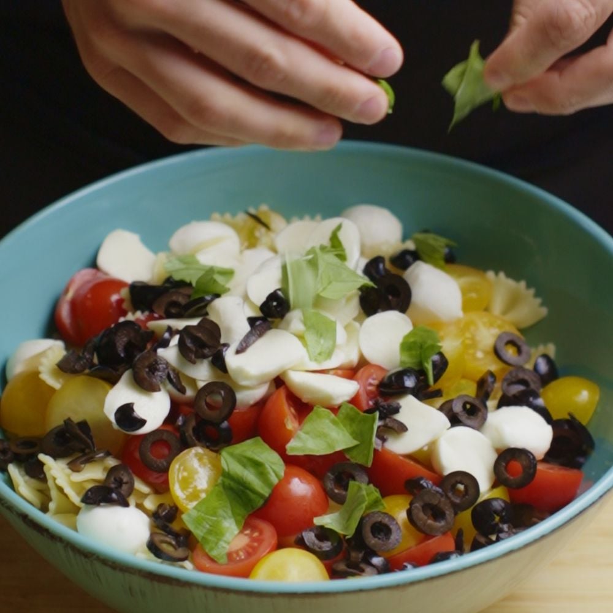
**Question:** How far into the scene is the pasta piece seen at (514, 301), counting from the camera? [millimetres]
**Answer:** The pasta piece seen at (514, 301) sits about 571 mm away.

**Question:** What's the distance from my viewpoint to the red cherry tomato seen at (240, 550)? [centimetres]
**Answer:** Close to 45.2 cm.

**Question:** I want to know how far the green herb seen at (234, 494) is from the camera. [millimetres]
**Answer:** 461 mm from the camera.

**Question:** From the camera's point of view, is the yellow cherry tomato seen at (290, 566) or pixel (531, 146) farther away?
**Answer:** Pixel (531, 146) sits farther back.

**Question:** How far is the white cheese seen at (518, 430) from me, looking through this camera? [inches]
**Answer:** About 19.3 in from the camera.

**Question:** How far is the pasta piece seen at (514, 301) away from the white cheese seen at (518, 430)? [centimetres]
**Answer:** They're about 9.3 cm apart.

